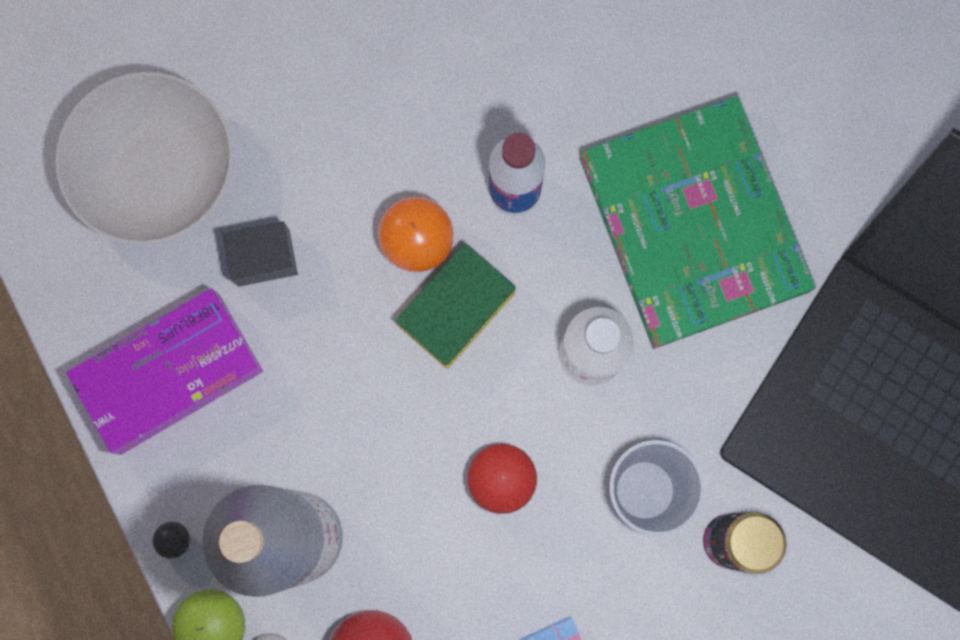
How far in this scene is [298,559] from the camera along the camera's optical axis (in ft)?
3.48

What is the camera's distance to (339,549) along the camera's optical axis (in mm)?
1287

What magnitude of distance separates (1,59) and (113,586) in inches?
37.58

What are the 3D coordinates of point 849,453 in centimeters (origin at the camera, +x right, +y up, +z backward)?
(35.5, -12.8, -130.4)

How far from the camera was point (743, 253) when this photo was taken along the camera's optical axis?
1.31 m

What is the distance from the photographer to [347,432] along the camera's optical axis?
132.1 centimetres

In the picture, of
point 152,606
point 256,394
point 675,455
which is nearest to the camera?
point 675,455

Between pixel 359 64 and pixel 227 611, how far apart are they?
55.3cm

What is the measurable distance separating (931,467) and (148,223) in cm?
79.6

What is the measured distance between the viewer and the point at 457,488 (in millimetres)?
1312

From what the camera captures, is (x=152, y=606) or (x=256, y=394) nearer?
(x=256, y=394)

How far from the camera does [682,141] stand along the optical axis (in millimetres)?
1332

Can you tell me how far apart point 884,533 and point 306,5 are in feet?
2.54

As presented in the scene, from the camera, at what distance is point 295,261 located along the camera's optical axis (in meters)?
1.34

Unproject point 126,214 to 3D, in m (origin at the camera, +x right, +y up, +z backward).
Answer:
(-0.350, 0.104, -1.343)

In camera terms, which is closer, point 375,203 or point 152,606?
point 375,203

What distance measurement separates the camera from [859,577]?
1299mm

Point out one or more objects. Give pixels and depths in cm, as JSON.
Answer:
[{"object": "bottle", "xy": [516, 175], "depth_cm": 122.6}, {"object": "bowl", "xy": [144, 158], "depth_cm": 135.8}]
